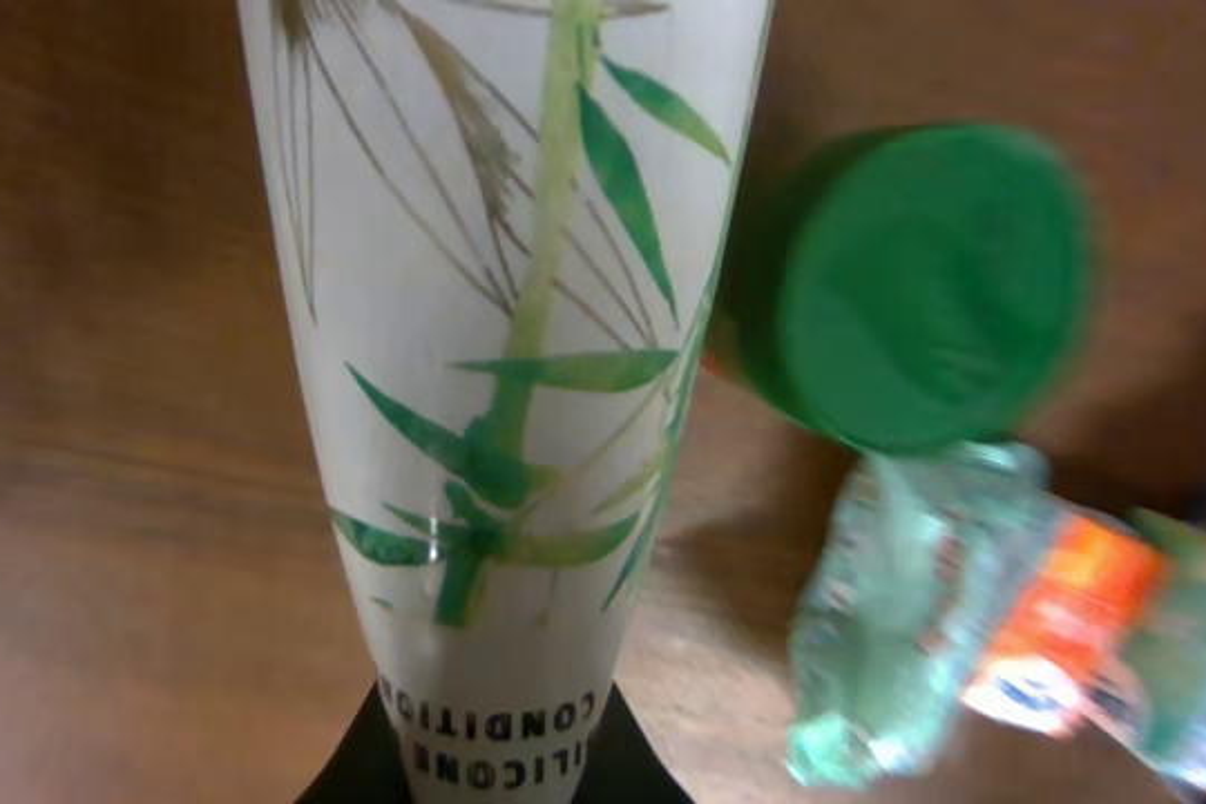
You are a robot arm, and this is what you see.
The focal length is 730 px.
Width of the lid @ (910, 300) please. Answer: roughly 0.069m
